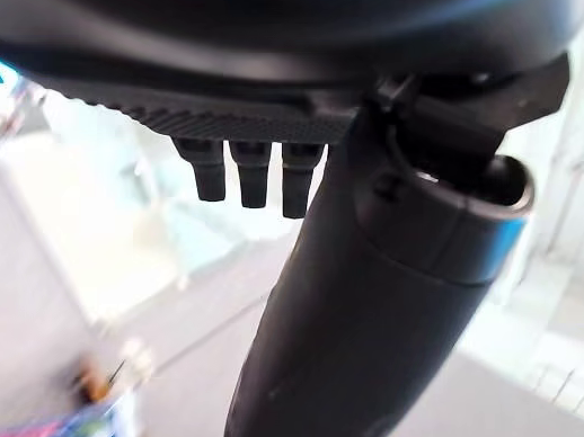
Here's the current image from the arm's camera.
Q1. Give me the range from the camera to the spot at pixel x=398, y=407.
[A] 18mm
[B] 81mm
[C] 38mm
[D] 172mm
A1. B

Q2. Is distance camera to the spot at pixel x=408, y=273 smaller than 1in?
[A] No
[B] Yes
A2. A

